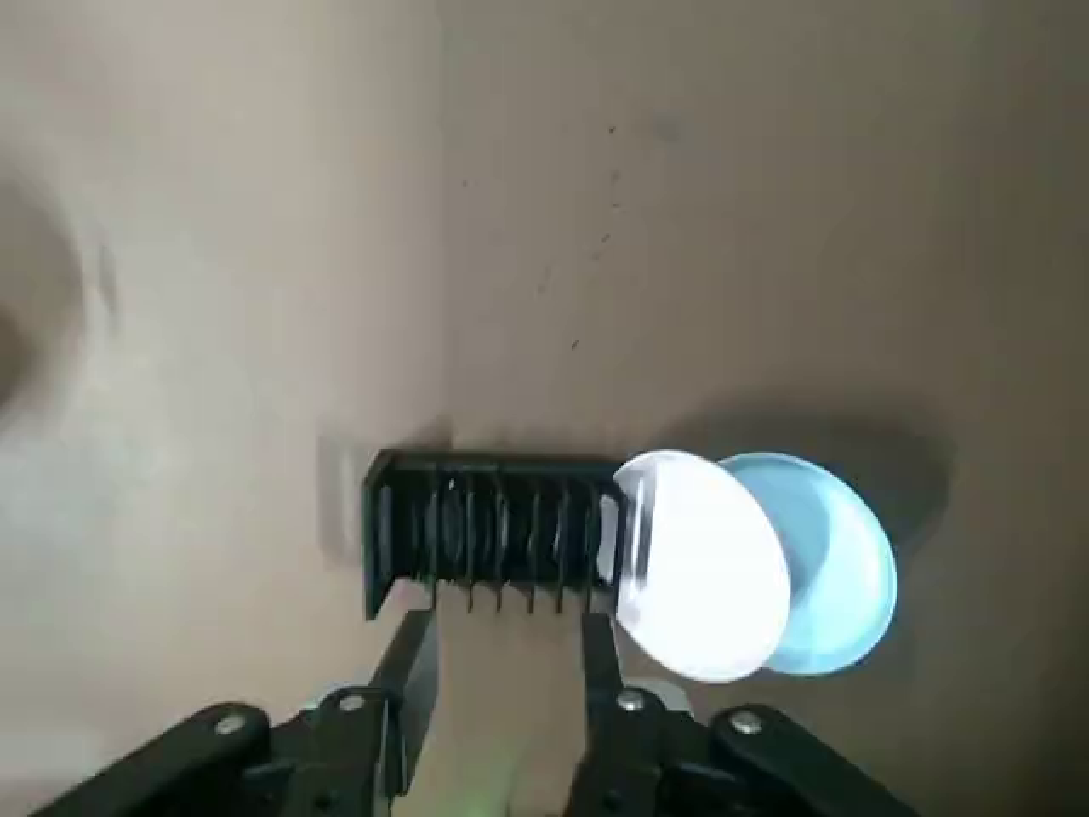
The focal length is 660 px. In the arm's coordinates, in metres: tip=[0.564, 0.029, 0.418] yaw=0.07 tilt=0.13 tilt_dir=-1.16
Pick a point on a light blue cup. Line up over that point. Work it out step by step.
Light blue cup: at (838, 548)
Where the gripper would land: (516, 359)
Offset right in the picture ~ 0.252 m
Offset up in the picture ~ -0.142 m
Picture right, in the arm's axes = (cos(yaw), sin(yaw)) = (cos(0.07), sin(0.07)) = (0.998, 0.070)
Picture up, in the arm's axes = (-sin(yaw), cos(yaw)) = (-0.070, 0.998)
Move = offset right * picture right + offset up * picture up = 0.252 * (0.998, 0.070) + (-0.142) * (-0.070, 0.998) = (0.261, -0.124) m
Goal = tip + move = (0.564, 0.029) + (0.261, -0.124) = (0.825, -0.095) m
Distance to move = sqrt(0.261**2 + (-0.124)**2) = 0.289 m
Lined up already (within 0.02 m)? 0.289 >= 0.02, so no
